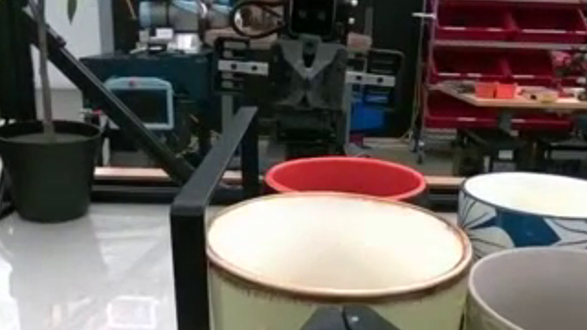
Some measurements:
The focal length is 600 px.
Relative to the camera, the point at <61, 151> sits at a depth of 0.651 m.
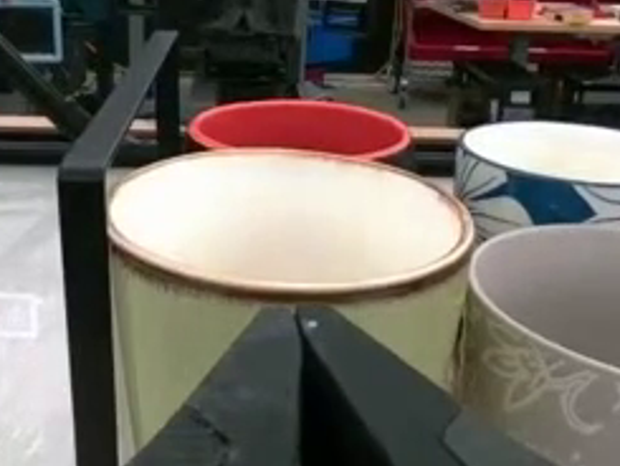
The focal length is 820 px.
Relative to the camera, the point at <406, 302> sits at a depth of 0.183 m.
